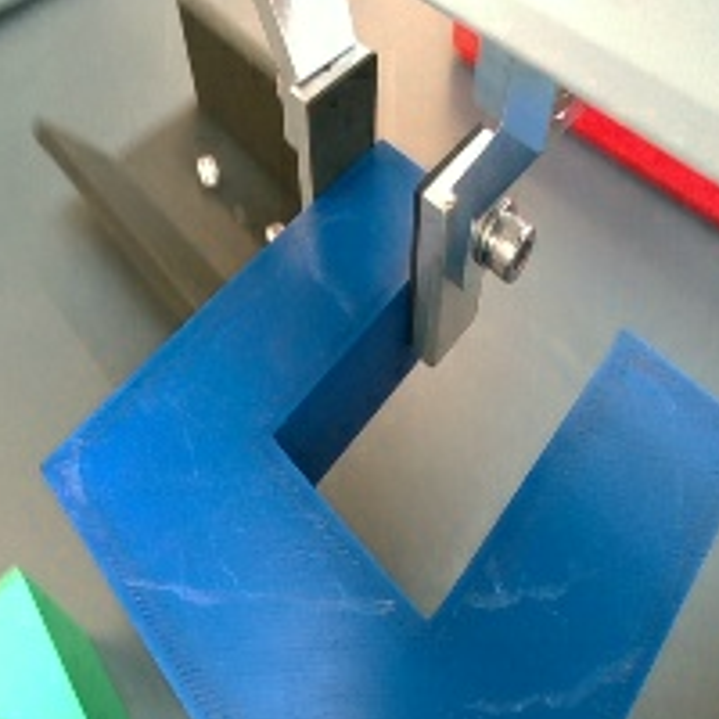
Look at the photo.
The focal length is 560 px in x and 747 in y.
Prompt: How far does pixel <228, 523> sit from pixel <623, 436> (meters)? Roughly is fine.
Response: 0.08 meters

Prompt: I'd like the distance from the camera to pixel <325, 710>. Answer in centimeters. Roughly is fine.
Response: 9 centimeters

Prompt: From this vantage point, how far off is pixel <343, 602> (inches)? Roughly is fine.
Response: 4 inches

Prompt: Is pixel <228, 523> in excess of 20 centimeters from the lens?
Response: no

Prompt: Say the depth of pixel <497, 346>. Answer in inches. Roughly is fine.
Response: 9 inches

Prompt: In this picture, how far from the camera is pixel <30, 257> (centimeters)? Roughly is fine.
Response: 26 centimeters

